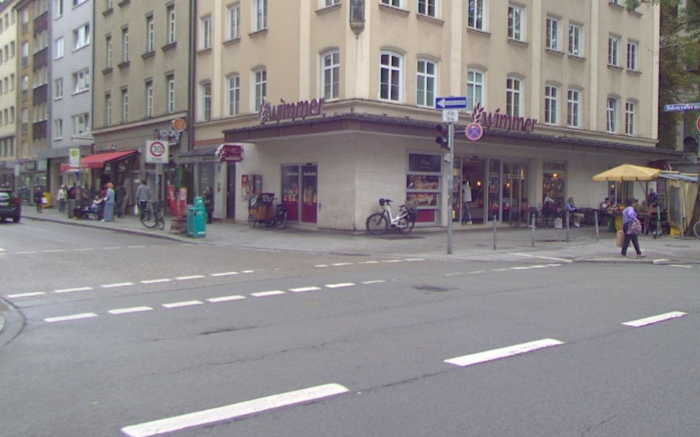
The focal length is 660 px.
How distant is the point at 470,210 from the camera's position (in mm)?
26191

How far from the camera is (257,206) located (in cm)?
2480

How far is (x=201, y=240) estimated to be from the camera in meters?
20.3

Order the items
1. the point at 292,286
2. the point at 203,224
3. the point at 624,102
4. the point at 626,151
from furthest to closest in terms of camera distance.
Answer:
the point at 624,102 > the point at 626,151 > the point at 203,224 > the point at 292,286

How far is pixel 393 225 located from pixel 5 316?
1552 cm

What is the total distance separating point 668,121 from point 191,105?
27.3 meters

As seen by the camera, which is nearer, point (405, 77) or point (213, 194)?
point (405, 77)

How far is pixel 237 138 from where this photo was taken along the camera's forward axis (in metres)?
24.9

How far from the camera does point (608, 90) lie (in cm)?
3145

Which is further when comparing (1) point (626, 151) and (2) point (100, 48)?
(2) point (100, 48)

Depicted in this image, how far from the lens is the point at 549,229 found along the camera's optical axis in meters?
25.0

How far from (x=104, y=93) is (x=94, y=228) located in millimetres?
16490

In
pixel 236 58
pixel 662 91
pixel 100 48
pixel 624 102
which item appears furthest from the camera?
pixel 100 48

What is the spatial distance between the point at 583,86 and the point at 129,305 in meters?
26.2

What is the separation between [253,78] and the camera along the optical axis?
1057 inches

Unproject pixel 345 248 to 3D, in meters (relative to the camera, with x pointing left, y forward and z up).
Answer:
(0.11, 17.16, -0.73)

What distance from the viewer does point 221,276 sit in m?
11.6

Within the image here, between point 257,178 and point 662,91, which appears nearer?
point 257,178

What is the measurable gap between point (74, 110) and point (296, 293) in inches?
1551

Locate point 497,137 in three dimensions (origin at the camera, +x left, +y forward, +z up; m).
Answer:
(-5.37, 24.04, 2.83)

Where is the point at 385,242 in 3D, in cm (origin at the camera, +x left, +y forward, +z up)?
(-104, 1911, -65)

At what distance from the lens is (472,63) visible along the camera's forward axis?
82.8 feet

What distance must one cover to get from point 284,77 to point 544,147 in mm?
11493
